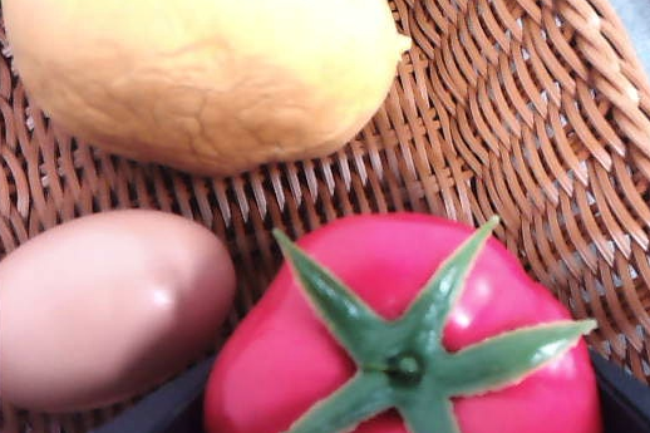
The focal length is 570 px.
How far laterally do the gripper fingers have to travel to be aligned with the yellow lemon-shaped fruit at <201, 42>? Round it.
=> 5 cm left
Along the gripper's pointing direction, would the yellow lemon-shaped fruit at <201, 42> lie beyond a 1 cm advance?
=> yes
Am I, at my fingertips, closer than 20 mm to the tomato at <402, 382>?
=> no
